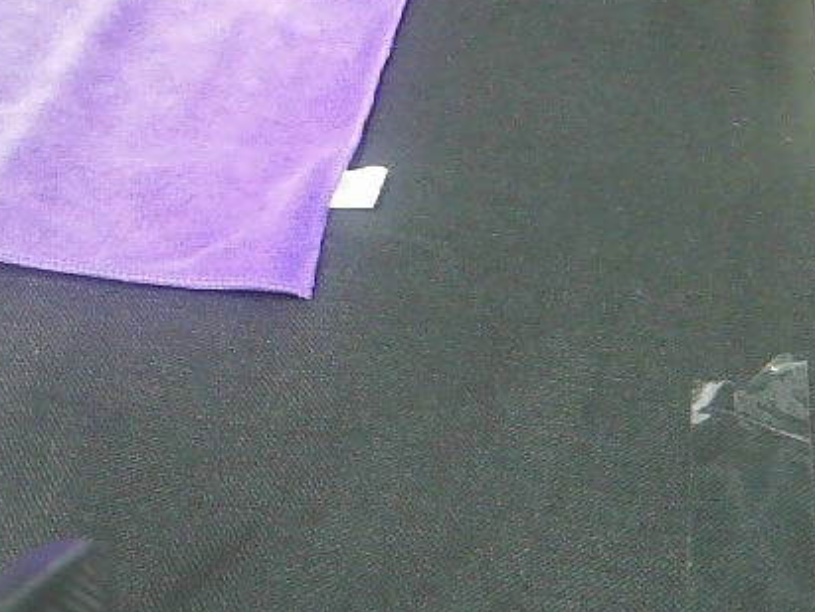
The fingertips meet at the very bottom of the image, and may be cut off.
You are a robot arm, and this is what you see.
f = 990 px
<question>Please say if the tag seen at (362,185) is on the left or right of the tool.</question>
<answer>Left</answer>
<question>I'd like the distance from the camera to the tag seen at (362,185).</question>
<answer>0.446 m</answer>
